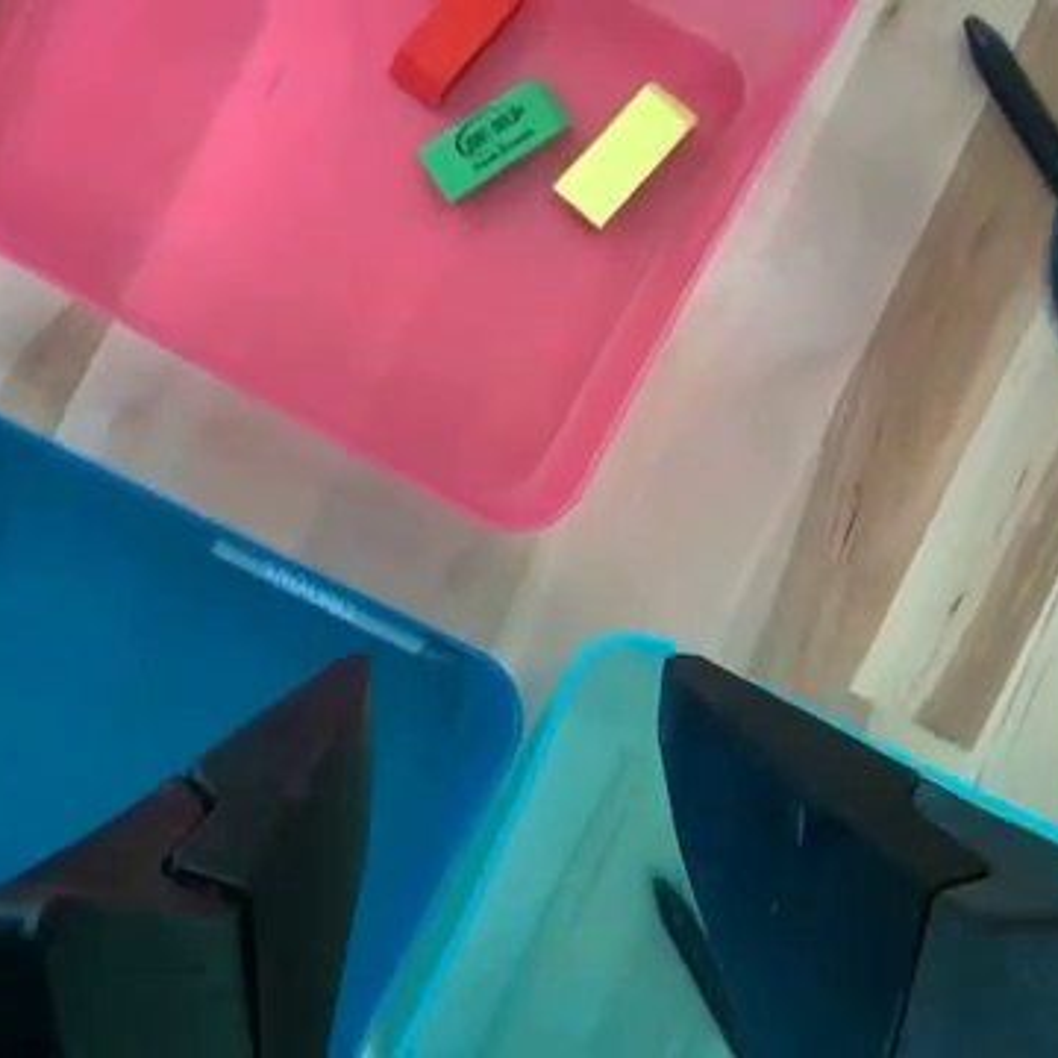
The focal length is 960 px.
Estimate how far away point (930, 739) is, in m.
0.30
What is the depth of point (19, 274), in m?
0.31
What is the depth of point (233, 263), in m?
0.31
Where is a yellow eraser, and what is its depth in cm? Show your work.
Position in the image: (653, 121)
Endpoints: (576, 207), (674, 101)
Apparent span = √((674 - 576)² + (207 - 101)²) = 144 px
Physical span ≈ 4.7 cm
Depth = focal length · physical span / apparent span = 960 · 4.7 / 144 = 31.3 cm
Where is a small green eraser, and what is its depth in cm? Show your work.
Position in the image: (509, 130)
Endpoints: (432, 180), (558, 98)
Apparent span = √((558 - 432)² + (180 - 98)²) = 150 px
Physical span ≈ 4.8 cm
Depth = focal length · physical span / apparent span = 960 · 4.8 / 150 = 30.7 cm
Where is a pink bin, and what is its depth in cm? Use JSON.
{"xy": [163, 145], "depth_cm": 31.1}
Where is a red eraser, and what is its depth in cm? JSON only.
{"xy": [436, 63], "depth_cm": 30.3}
